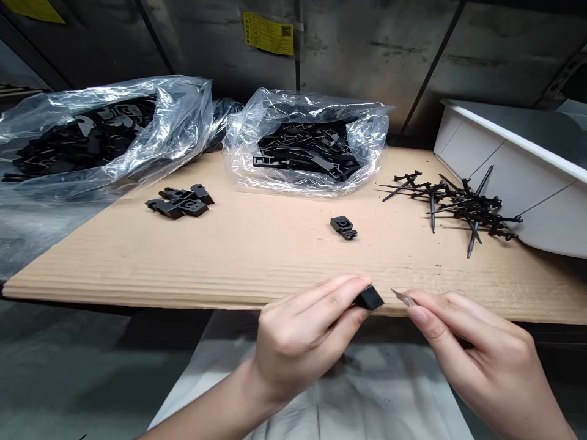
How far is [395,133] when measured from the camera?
463 mm

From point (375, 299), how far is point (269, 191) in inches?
8.93

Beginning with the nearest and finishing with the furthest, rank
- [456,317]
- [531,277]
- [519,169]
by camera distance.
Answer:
[456,317], [531,277], [519,169]

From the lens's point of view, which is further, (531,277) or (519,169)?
(519,169)

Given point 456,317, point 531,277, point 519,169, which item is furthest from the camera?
point 519,169

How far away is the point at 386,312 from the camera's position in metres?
0.160

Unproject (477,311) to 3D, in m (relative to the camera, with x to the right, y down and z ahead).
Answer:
(0.128, 0.085, 0.114)

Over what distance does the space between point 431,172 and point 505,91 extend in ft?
0.939

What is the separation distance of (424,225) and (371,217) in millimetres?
71

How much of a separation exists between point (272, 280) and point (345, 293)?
0.263 feet

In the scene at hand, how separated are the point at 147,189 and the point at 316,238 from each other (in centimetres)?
23.7

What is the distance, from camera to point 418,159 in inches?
14.40

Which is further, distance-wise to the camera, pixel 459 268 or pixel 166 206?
pixel 166 206

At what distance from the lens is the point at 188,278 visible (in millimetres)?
198

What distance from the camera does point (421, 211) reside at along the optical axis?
250mm

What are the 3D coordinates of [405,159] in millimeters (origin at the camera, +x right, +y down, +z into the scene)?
(231, -166, 364)

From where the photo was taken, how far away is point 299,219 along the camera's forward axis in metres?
0.248

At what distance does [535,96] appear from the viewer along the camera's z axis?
0.316 metres

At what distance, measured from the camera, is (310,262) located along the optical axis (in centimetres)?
20.0

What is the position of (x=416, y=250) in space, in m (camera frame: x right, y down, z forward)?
(0.142, 0.047, 0.202)

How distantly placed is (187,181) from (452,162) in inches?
18.07

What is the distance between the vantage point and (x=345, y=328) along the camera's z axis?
0.130m
